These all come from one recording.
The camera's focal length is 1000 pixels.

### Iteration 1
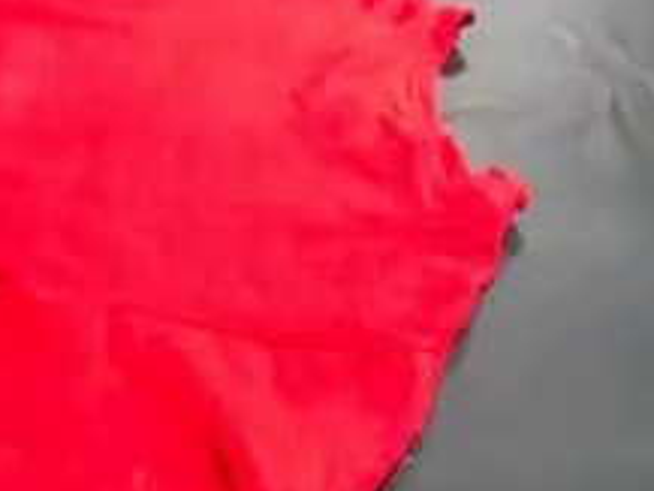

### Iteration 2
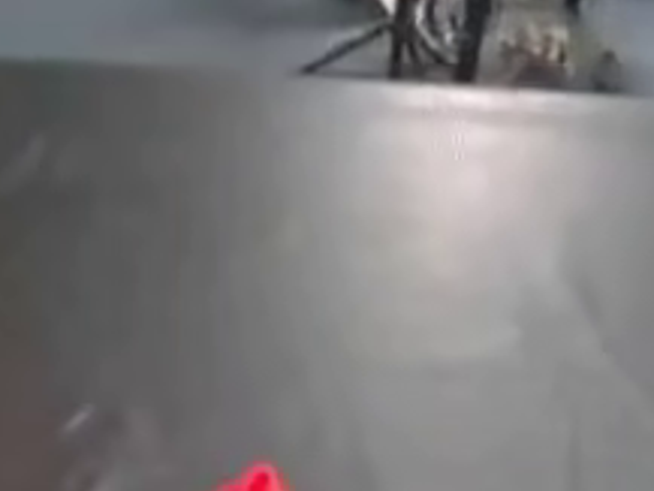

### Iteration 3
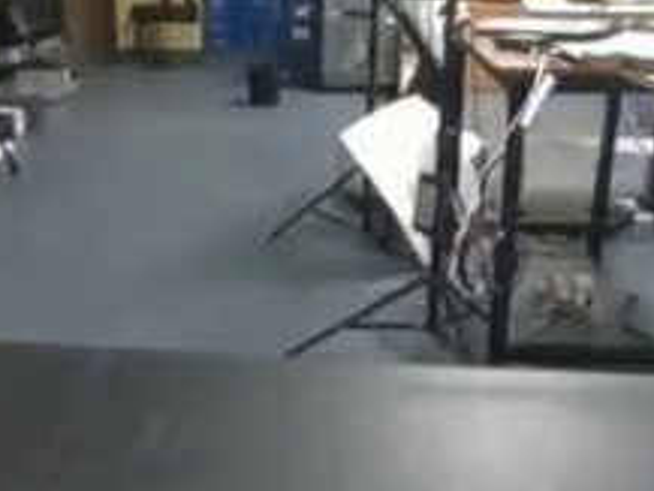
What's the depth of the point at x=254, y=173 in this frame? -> 4.245 m.
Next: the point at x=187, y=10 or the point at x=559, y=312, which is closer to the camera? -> The point at x=559, y=312.
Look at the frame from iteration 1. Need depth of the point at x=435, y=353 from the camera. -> 0.298 m.
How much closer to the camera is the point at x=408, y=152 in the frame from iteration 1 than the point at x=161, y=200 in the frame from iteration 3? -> 3.451 m.
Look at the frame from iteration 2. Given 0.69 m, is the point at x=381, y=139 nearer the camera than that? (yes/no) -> Yes.
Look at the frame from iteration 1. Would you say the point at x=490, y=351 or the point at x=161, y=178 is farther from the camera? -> The point at x=161, y=178.
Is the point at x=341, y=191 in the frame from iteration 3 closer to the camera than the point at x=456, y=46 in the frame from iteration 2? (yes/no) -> No.
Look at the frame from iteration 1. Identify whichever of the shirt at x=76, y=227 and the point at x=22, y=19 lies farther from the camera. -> The point at x=22, y=19.
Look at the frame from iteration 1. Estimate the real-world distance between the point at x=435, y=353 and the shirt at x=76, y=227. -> 0.133 m.
